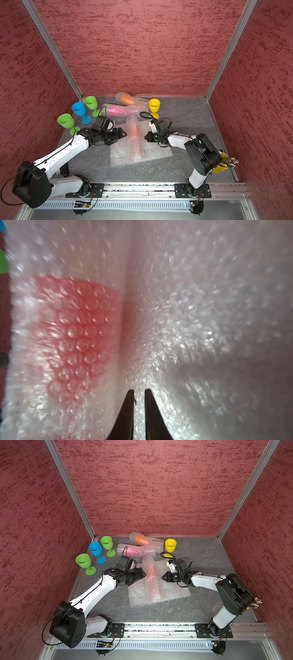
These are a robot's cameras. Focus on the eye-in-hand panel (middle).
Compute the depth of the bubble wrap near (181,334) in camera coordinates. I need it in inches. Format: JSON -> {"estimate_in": 4.3}
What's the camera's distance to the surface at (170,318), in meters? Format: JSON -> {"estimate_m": 0.113}
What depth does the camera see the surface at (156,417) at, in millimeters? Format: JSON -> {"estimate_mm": 70}
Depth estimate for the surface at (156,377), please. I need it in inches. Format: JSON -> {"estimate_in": 4.8}
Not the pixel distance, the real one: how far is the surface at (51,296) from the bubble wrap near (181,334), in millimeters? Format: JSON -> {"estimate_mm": 101}
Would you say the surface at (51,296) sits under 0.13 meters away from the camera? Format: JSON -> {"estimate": true}
